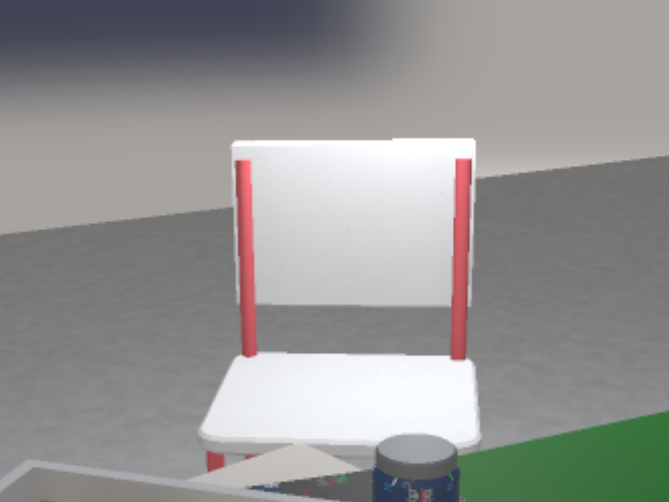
distance camera to pixel x=399, y=474 (mm): 968
depth to pixel x=432, y=496 (mm): 967
depth at pixel x=474, y=464 (mm): 1227
pixel x=460, y=391 distance from viewpoint (mm): 2073
pixel x=474, y=464 ↔ pixel x=120, y=496 distance (mm): 381
